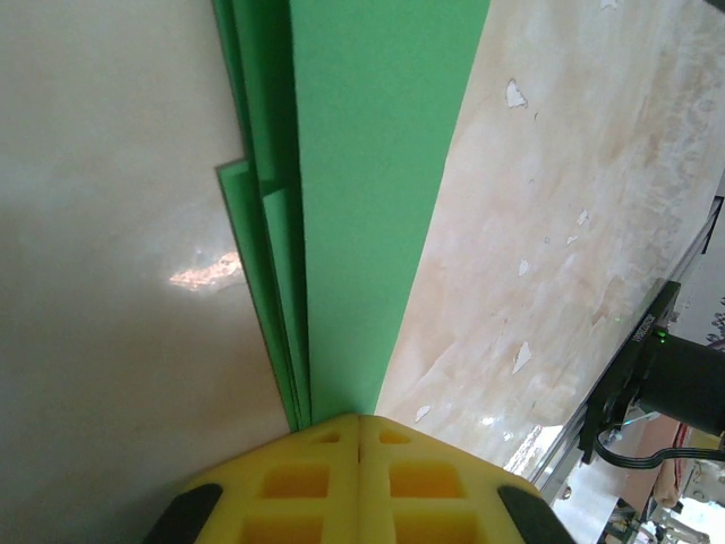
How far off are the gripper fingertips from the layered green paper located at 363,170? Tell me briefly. 56 mm from the fingertips.
